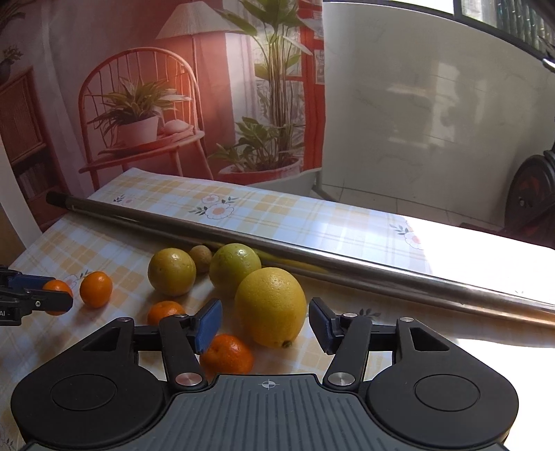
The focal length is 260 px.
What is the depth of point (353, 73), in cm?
92.9
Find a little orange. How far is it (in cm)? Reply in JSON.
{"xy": [95, 290], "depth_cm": 21.8}
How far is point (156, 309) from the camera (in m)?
0.20
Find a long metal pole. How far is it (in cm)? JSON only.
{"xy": [301, 260], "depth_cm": 23.9}
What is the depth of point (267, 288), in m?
0.18
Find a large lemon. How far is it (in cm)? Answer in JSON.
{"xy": [270, 301], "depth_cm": 17.4}
